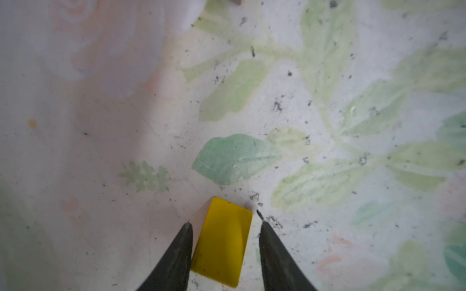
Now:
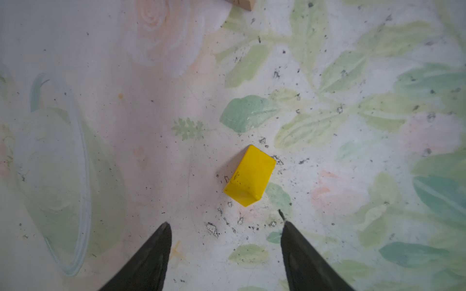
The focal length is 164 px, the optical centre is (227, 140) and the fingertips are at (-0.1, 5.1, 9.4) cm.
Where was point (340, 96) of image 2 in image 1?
[365, 142]
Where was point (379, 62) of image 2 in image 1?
[423, 99]
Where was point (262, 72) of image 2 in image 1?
[257, 101]
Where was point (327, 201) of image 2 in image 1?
[337, 272]
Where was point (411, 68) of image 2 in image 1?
[462, 110]
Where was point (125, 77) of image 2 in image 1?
[37, 95]
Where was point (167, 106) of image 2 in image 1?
[110, 143]
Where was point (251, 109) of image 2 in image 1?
[239, 153]
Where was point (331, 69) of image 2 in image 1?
[356, 104]
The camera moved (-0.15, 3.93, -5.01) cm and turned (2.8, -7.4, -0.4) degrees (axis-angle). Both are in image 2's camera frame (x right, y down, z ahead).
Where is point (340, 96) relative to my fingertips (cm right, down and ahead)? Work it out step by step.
Match in image 1: (365, 142)
Lens distortion: small
Without the rotation = (365, 142) rotated by (-2.8, 7.4, 0.4) degrees = (406, 152)
Disparity in x = 406 - 340 = 66 px
Pixels from centre = 406 - 227 = 179 px
Depth = (focal length * move right - pixels from centre * move ahead) / disparity = (164 * (-0.15) - 179 * (-5.01)) / 66 = (-24.6 - (-896.79)) / 66 = 872.19 / 66 = 13.2 cm
Right of the camera: about 9.1 cm
Down from the camera: about -3.3 cm
Offset = (right, down, depth) - fingertips = (9.1, -3.3, 13.2) - (-0.1, 5.1, 9.4) = (9.2, -8.4, 3.8) cm
Between the fingers? no
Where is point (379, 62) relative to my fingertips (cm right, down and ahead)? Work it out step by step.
Match in image 1: (423, 99)
Lens distortion: small
Without the rotation = (423, 99) rotated by (-2.8, 7.4, 0.4) degrees = (481, 102)
Disparity in x = 481 - 379 = 102 px
Pixels from centre = 481 - 227 = 254 px
Depth = (focal length * move right - pixels from centre * move ahead) / disparity = (164 * (-0.15) - 254 * (-5.01)) / 102 = (-24.6 - (-1272.54)) / 102 = 1247.94 / 102 = 12.2 cm
Right of the camera: about 11.4 cm
Down from the camera: about -5.5 cm
Offset = (right, down, depth) - fingertips = (11.4, -5.5, 12.2) - (-0.1, 5.1, 9.4) = (11.5, -10.6, 2.8) cm
Between the fingers? no
